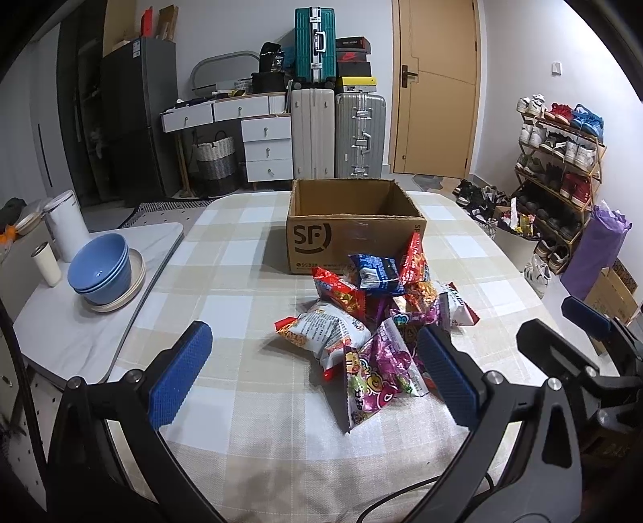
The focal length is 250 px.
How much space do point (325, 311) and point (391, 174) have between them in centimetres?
248.2

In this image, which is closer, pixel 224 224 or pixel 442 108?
pixel 224 224

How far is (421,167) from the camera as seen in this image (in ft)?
7.92

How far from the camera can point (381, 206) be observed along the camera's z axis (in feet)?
1.69

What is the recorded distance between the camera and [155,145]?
1.62m

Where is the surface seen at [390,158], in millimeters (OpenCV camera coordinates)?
(771, -994, 2363)

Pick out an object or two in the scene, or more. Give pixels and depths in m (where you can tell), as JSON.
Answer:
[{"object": "white canister", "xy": [66, 225]}, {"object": "shoe rack", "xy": [563, 161]}, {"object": "checked table", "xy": [225, 258], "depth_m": 0.459}, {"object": "white cup", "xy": [46, 266]}, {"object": "purple candy bag", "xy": [378, 374], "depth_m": 0.222}]

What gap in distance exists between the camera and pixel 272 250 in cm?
47.6

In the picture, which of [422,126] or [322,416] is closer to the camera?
[322,416]

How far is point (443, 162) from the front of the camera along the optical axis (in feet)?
7.73

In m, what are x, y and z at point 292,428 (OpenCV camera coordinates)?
(-0.024, 0.176, 0.204)

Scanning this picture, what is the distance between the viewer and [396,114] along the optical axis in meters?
2.07

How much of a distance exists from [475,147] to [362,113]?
5.516ft

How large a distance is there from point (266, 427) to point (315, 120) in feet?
6.20

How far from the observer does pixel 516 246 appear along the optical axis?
1.02m

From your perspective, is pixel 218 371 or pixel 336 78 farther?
pixel 336 78

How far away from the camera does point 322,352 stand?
0.26m

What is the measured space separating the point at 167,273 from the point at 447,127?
9.135 feet
